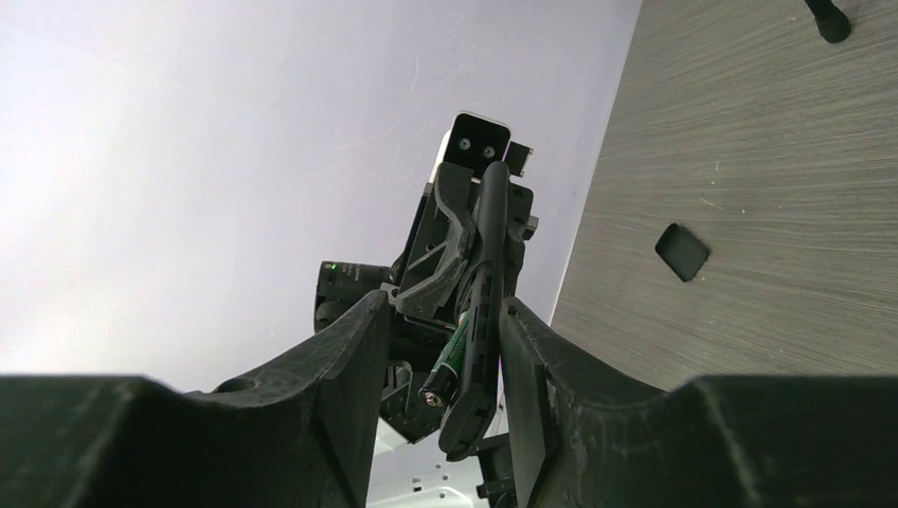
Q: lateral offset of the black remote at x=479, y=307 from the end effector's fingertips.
From here, 13 mm to the right.
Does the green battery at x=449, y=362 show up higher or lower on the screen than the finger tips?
The green battery at x=449, y=362 is lower in the picture.
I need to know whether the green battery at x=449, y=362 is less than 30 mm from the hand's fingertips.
Yes
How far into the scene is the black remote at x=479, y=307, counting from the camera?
Depth: 158 mm.
